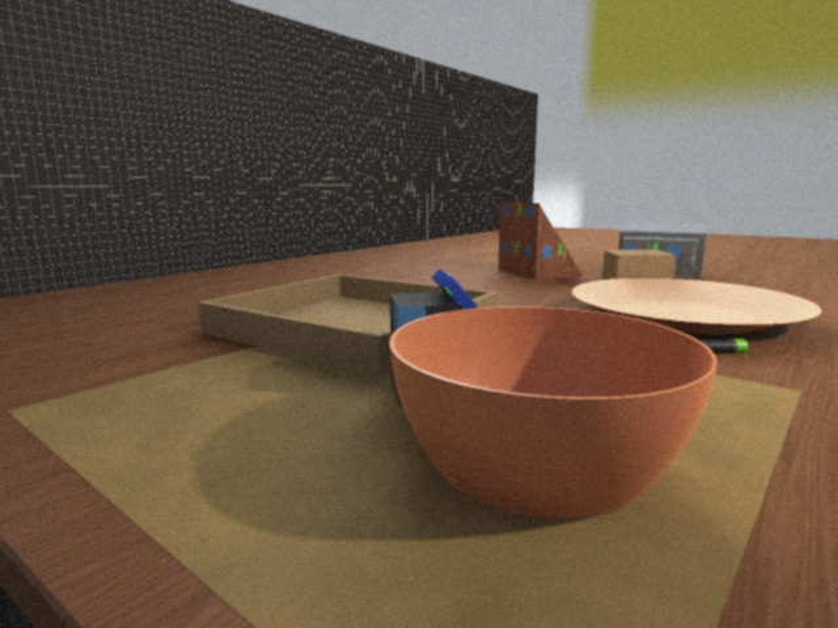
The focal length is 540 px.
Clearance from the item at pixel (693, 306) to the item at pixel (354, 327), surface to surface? approx. 92 millimeters
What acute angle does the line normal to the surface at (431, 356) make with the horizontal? approx. 15 deg
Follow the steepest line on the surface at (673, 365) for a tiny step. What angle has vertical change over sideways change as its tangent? approx. 79 deg
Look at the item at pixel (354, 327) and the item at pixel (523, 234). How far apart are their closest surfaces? approx. 281 millimeters
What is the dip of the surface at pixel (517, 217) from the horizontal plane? approx. 90 deg
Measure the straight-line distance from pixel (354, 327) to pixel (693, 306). approx. 417 millimeters
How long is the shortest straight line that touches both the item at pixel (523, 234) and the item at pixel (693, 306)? approx. 156 millimeters
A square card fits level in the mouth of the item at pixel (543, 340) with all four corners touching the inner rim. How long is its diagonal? approx. 161 millimeters
